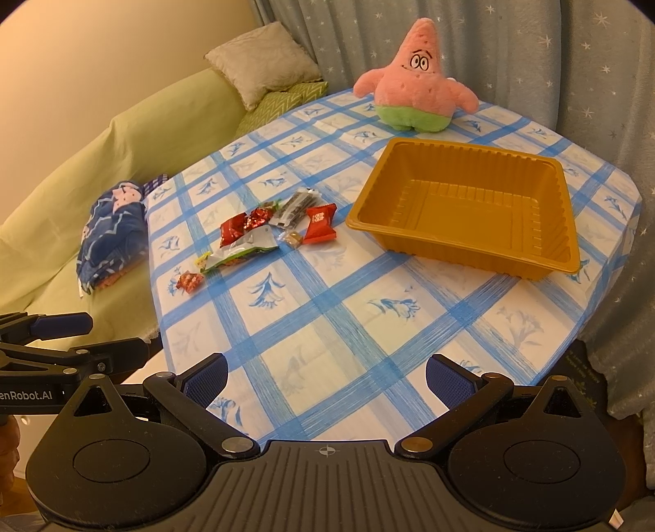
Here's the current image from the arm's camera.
### Who's farther from the camera here, the spot at x=433, y=221 or the spot at x=104, y=71?
The spot at x=104, y=71

### The spot at x=449, y=91 to the spot at x=327, y=143, how far?
0.277 m

### How much distance lies between the spot at x=433, y=221 and the spot at x=79, y=220, point to point?
1.647 m

### how far is it the spot at x=104, y=71 to the spot at x=409, y=164
1.676 m

### Distance from camera to the spot at x=449, y=91: does it exceed 0.2 m? True or false?
True

### Let me know the depth of the spot at x=409, y=164.
0.451 m

### Does the camera see the spot at x=327, y=143 from a shorter distance than the spot at x=79, y=220? True or false?
True

